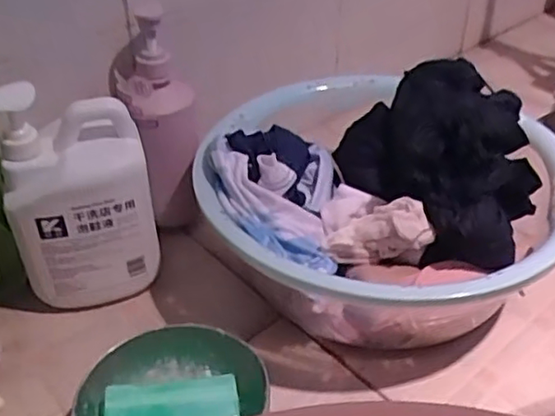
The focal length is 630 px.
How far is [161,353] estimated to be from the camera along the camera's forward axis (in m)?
0.545

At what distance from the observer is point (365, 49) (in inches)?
43.27

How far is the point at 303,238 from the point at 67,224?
0.223 m

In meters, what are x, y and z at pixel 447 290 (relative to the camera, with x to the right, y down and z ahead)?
(0.135, 0.066, 0.499)

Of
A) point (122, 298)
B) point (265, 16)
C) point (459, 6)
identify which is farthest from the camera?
point (459, 6)

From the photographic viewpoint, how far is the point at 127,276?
0.653 meters

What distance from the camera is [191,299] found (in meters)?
0.682

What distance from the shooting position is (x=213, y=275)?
715mm

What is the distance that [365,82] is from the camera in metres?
0.800

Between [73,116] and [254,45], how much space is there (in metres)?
0.489

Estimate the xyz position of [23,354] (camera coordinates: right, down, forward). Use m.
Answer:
(-0.255, 0.147, 0.632)

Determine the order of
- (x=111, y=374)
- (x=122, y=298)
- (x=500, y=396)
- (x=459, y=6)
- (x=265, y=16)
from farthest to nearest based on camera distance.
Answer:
(x=459, y=6) > (x=265, y=16) > (x=122, y=298) > (x=500, y=396) > (x=111, y=374)

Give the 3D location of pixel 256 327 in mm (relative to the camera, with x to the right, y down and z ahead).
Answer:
(-22, 125, 656)

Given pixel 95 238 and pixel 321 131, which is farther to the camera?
pixel 321 131

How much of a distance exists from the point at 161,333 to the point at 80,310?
16.3cm

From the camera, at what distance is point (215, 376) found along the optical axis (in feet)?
1.739

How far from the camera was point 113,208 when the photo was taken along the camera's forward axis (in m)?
0.599

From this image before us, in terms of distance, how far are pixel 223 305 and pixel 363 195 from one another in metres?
0.191

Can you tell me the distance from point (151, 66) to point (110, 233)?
0.178 meters

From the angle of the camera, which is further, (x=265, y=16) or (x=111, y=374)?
(x=265, y=16)

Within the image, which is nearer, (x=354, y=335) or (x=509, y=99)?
(x=354, y=335)

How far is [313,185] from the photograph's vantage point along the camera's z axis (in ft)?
2.261

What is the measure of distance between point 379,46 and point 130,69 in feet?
1.821
